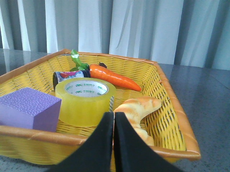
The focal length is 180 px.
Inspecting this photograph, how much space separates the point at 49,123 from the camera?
0.248m

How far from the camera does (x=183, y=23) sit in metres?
0.704

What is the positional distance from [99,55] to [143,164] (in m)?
0.487

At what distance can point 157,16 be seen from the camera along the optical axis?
689 millimetres

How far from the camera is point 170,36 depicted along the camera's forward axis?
2.319ft

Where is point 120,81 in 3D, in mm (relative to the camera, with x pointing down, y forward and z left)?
(0, 440, -18)

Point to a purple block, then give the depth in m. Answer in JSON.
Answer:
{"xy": [27, 107], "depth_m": 0.226}

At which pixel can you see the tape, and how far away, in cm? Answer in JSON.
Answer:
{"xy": [85, 101], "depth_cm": 27.6}

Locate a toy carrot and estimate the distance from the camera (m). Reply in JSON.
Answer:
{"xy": [113, 76], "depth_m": 0.438}

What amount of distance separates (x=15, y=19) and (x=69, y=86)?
1.954 feet

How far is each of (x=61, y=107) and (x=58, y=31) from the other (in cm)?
52.2

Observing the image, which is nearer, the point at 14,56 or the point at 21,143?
the point at 21,143

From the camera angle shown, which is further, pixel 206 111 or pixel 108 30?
pixel 108 30

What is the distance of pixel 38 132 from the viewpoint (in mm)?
182

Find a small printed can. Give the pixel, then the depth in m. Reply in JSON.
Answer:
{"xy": [68, 75], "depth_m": 0.396}

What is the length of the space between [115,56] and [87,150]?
0.469 m

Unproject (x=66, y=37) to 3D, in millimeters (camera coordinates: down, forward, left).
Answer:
(-192, 761, 204)

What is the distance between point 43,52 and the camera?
31.83 inches

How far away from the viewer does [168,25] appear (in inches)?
27.21

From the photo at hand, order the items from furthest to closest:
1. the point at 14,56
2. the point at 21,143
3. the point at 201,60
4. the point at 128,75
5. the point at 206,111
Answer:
1. the point at 201,60
2. the point at 14,56
3. the point at 128,75
4. the point at 206,111
5. the point at 21,143

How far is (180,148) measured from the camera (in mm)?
185
